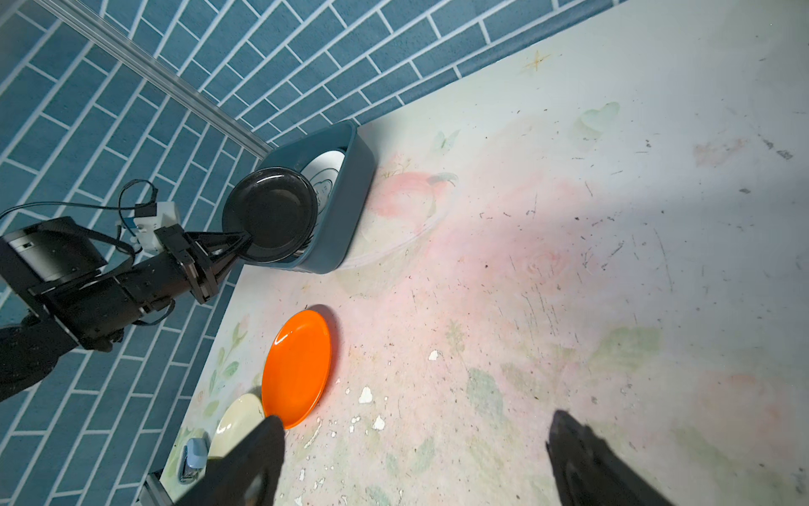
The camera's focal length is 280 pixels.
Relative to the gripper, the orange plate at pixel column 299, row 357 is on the left.
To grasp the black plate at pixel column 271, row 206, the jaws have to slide left.
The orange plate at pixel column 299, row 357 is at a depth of forty-three centimetres.
